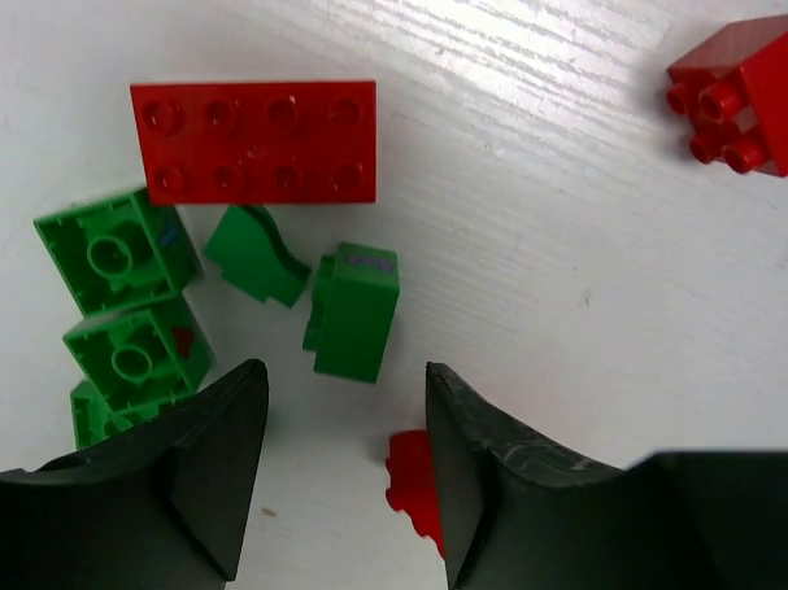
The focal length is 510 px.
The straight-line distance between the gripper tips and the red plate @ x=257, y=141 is sixty-eight millimetres.
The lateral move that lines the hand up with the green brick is three millimetres to the right.
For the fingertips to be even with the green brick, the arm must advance ten millimetres.
